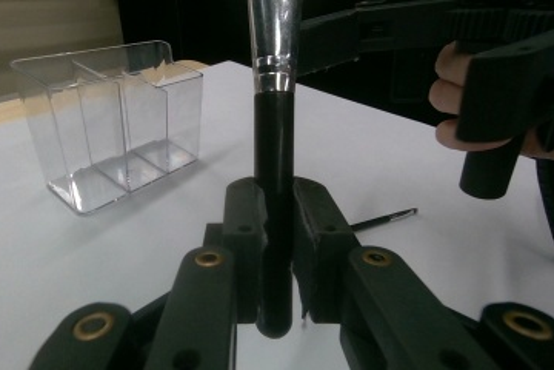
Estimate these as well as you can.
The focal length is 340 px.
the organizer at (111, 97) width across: 13.1 cm
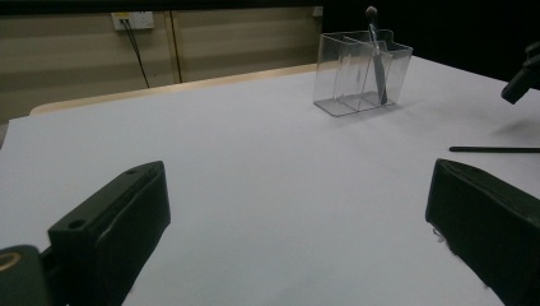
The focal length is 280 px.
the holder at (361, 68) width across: 13.1 cm
